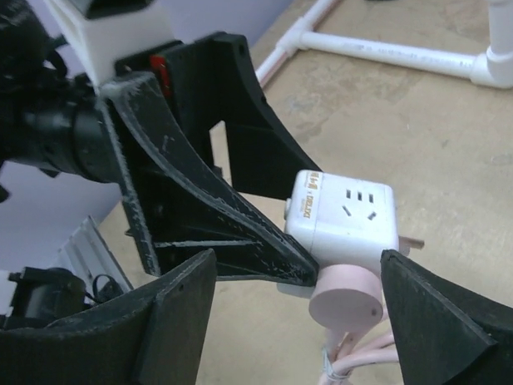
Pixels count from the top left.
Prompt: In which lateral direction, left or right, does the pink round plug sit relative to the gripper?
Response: right

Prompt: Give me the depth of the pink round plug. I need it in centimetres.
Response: 16.8 cm

